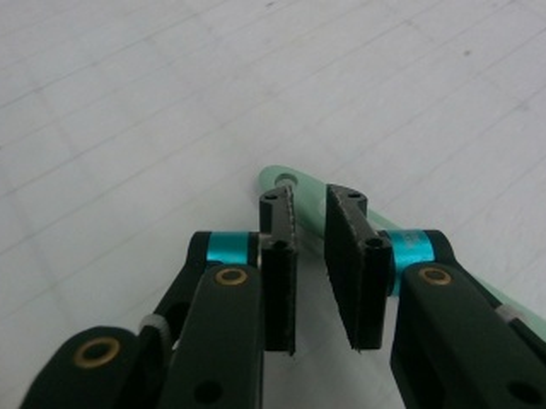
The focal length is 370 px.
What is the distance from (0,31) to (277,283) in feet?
0.567

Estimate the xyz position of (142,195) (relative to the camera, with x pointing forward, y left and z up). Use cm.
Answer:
(12.1, 4.3, 0.3)

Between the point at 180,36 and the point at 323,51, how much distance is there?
60 mm

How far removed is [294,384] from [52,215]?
91mm

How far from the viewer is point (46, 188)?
4.84 inches

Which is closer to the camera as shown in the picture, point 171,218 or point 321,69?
point 171,218

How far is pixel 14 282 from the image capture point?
0.356 ft

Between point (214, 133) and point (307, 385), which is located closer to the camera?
point (307, 385)

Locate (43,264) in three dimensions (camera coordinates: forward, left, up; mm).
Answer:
(111, 69, -18)

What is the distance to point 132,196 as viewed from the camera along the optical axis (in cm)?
12.1

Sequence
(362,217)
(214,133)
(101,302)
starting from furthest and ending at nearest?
(214,133), (101,302), (362,217)

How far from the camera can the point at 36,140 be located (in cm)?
13.2

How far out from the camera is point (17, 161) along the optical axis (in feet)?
0.420

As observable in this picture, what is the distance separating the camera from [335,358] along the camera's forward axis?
9.8cm

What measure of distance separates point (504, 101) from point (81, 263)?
15.7 centimetres

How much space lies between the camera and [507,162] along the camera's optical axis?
0.125 metres

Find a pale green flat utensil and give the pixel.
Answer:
[285, 181]

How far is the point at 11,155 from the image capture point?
0.424 feet
